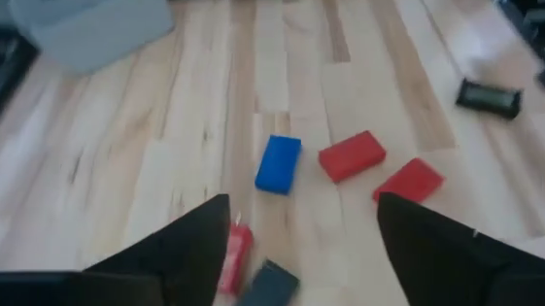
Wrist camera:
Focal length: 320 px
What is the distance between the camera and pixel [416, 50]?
The camera is 42.2 centimetres from pixel [416, 50].
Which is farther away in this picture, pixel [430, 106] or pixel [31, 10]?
Pixel [31, 10], by depth.
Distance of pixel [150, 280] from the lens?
About 5.5 centimetres.
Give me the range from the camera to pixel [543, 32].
I'd say 61.6 centimetres.
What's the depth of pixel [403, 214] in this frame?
8.7 centimetres from the camera.
